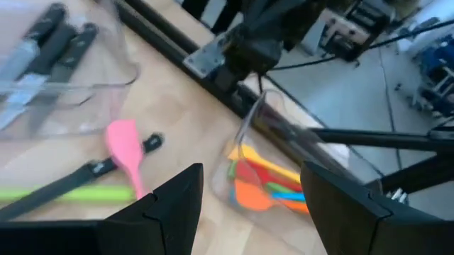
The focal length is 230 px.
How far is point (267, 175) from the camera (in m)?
0.385
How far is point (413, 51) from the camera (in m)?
5.063
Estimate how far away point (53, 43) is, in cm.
31.3
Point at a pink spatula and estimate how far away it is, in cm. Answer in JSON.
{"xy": [125, 144], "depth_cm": 28.2}
